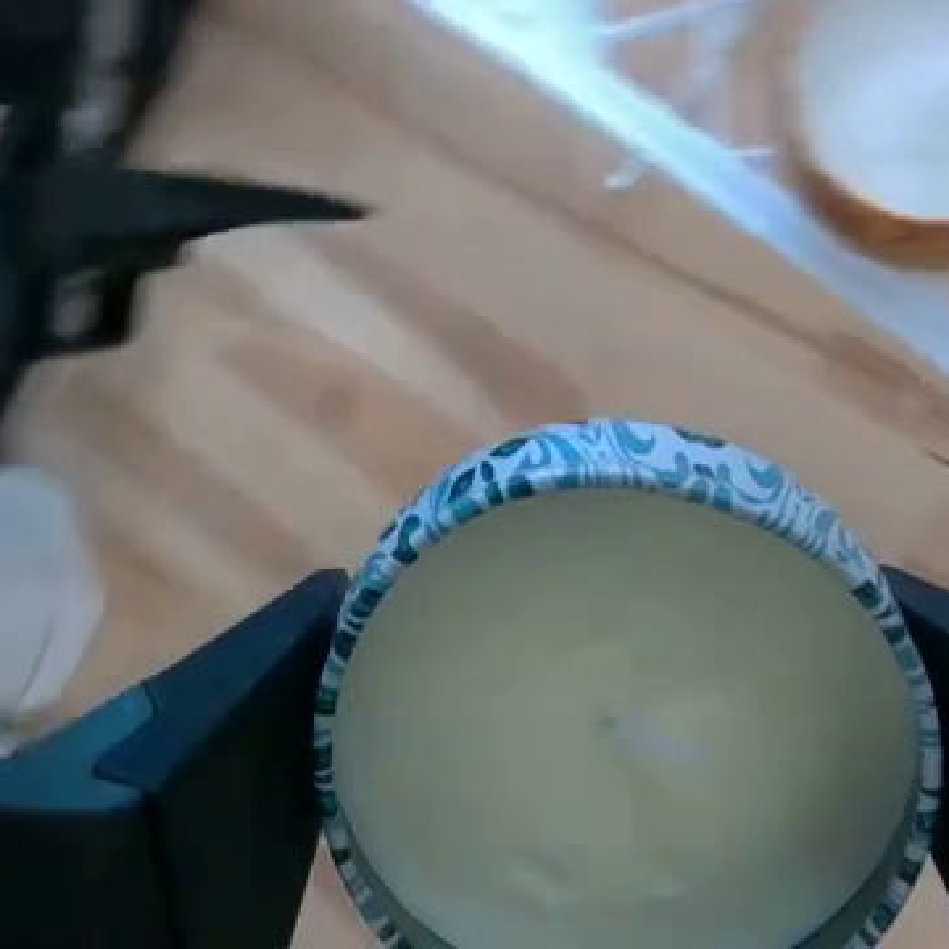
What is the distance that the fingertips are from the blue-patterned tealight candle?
1.0 in.

